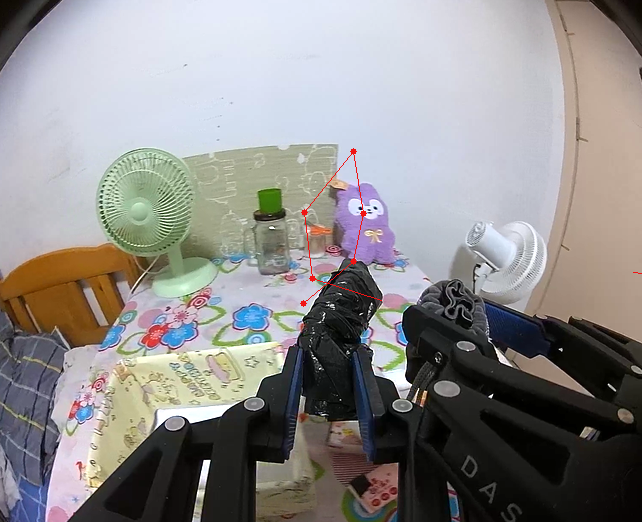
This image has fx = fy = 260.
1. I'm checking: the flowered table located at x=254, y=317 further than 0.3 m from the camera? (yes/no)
Yes.
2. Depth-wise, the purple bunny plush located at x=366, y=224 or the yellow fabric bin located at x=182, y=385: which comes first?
The yellow fabric bin.
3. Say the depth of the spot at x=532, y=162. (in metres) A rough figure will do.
About 0.75 m.
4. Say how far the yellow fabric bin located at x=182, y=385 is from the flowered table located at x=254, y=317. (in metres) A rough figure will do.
About 0.21 m.
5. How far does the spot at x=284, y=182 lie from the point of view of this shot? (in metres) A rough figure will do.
About 0.64 m.
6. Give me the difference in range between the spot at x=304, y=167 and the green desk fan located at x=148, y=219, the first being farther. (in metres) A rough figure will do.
About 0.25 m.
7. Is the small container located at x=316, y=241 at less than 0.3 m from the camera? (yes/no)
No.
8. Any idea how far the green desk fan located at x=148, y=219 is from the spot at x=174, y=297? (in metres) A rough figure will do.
About 0.19 m.
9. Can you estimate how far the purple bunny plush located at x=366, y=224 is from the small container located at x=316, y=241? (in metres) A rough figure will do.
About 0.13 m.
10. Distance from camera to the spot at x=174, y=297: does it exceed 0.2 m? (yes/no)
Yes.
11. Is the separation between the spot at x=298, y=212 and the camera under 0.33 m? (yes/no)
No.
